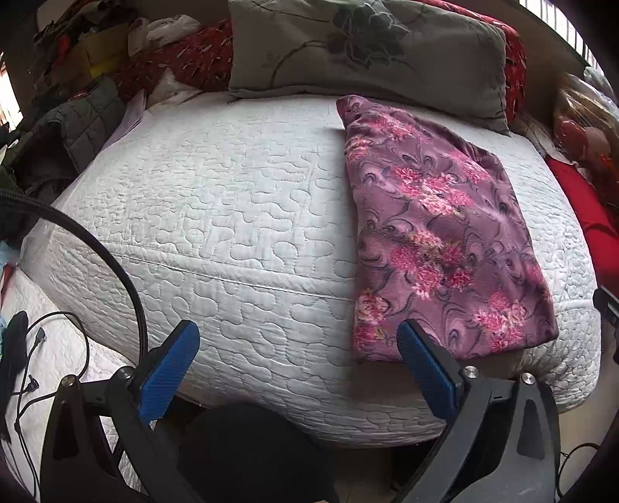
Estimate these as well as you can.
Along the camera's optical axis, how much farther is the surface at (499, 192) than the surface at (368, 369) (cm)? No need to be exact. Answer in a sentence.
The surface at (499, 192) sits deeper in the scene than the surface at (368, 369), by 6 cm.
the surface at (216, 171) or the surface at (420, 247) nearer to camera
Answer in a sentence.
Weighing the surface at (216, 171) against the surface at (420, 247) for camera distance, the nearer is the surface at (420, 247).
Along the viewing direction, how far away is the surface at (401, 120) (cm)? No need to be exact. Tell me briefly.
The scene depth at the surface at (401, 120) is 28 cm.
